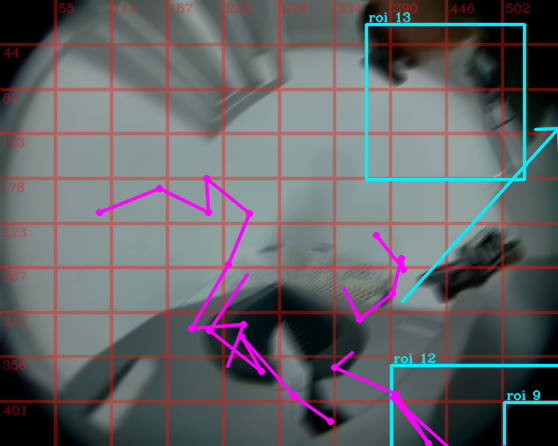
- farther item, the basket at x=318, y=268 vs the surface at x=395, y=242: The surface at x=395, y=242.
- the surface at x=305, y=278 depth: 0.47 metres.
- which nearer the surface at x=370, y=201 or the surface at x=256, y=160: The surface at x=370, y=201.
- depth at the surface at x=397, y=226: 0.55 metres.
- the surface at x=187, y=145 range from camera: 0.60 metres.
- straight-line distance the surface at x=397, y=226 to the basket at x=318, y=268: 0.51 metres.
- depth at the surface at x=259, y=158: 0.70 metres.
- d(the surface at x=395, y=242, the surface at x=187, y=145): 1.25 metres.
